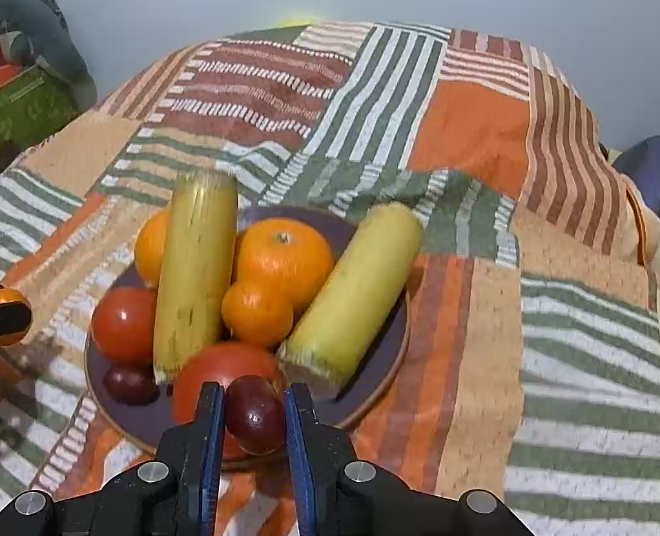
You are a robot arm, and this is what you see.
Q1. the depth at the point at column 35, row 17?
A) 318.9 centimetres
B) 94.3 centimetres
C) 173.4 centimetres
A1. B

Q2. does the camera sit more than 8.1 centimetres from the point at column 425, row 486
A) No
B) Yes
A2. B

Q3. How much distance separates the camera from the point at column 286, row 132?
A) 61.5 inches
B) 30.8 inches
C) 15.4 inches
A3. C

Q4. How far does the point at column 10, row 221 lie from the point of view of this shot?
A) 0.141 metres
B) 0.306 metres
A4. B

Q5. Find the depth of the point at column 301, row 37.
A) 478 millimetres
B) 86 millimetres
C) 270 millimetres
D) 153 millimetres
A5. A

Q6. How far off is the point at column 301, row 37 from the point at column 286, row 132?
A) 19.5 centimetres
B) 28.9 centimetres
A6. A

